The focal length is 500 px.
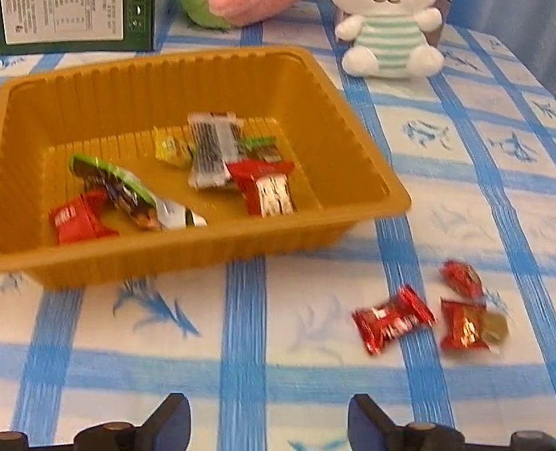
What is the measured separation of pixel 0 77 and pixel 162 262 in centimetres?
35.5

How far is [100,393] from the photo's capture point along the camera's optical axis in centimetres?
26.1

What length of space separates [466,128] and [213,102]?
0.273 m

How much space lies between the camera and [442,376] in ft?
0.977

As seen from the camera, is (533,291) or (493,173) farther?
(493,173)

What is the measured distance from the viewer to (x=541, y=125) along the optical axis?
556 mm

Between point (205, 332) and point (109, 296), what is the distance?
6.9 centimetres

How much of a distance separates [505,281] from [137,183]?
11.44 inches

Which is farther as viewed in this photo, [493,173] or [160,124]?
[493,173]

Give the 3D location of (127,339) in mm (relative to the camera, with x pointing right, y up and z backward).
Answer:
(-92, -69, -288)

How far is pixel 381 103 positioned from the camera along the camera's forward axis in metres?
0.519

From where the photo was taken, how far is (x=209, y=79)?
41.8 centimetres

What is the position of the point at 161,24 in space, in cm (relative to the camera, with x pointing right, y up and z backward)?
(-14.0, 25.0, -56.3)

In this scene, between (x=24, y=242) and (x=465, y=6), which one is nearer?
(x=24, y=242)

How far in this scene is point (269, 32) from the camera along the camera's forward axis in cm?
62.4

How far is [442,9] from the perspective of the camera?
57.2 cm

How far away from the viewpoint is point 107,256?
257 millimetres

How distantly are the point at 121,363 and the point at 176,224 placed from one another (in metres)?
0.097

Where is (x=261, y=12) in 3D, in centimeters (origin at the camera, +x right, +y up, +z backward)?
(-2.0, 27.2, -58.9)

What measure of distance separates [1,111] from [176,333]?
0.719 feet

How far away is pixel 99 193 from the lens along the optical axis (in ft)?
1.144

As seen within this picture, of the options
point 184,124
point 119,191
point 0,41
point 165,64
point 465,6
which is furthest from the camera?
point 465,6

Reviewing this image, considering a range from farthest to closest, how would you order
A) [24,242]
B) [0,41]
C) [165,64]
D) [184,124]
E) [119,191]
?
[0,41]
[184,124]
[165,64]
[119,191]
[24,242]
